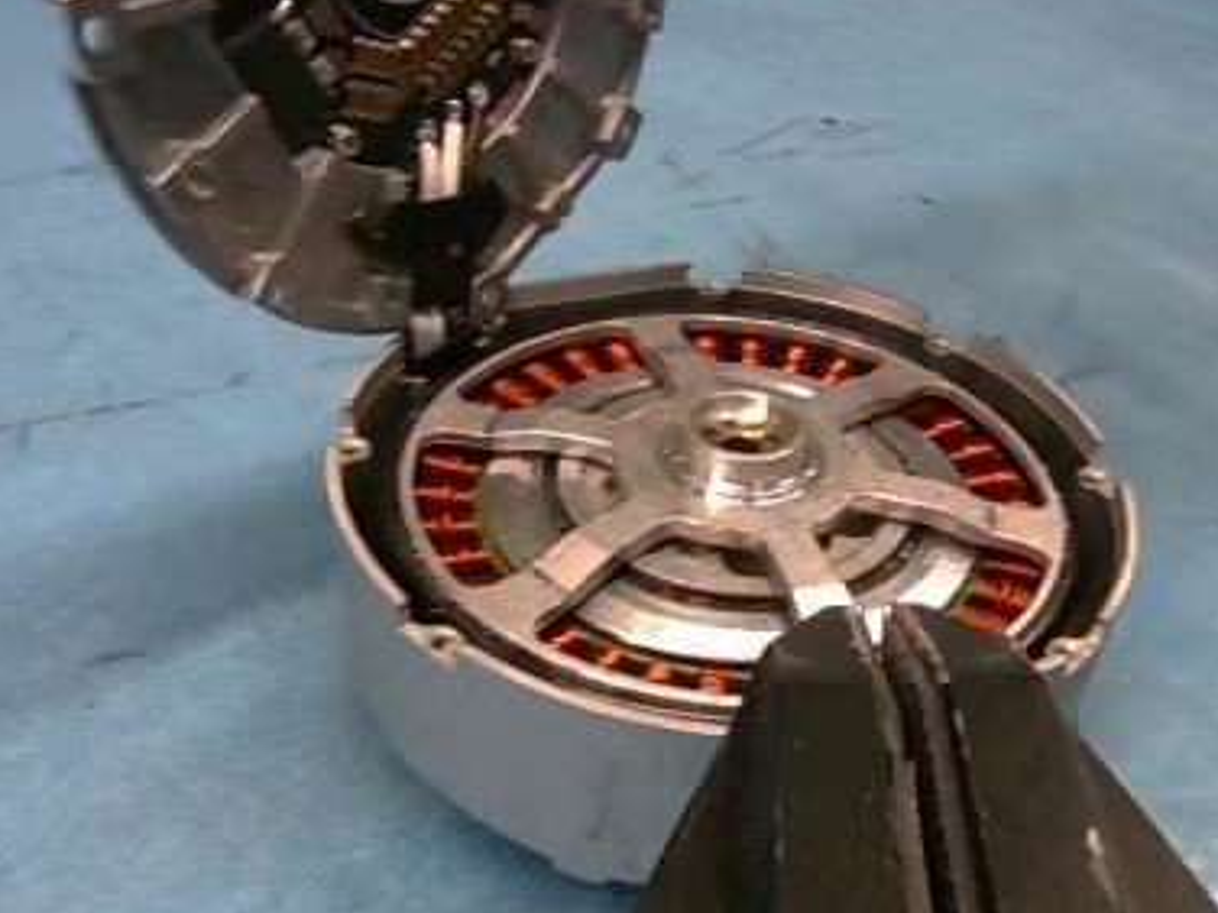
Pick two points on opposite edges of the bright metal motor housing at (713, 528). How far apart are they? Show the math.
Physical size ≈ 9.2 cm
Edges: (358, 678), (1051, 387)
Size in the image = sqrt((1051 - 358)^2 + (678 - 387)^2) = 752 px
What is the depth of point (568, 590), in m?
0.128
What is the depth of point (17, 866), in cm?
13.4
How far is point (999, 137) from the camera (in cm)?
35.5
